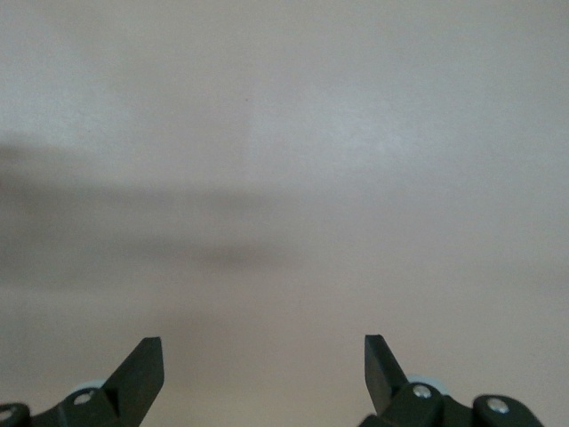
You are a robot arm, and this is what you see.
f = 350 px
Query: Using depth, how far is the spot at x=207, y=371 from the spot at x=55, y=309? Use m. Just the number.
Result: 0.275
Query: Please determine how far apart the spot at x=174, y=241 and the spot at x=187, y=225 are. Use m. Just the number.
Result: 0.034
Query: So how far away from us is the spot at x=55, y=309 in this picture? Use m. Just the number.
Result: 0.570
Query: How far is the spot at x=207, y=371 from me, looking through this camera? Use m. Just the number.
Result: 0.585
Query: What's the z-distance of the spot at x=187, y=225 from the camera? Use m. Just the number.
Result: 0.542
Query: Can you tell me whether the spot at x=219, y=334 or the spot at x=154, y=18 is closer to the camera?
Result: spot at x=154, y=18
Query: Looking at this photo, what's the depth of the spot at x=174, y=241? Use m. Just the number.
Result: 0.547
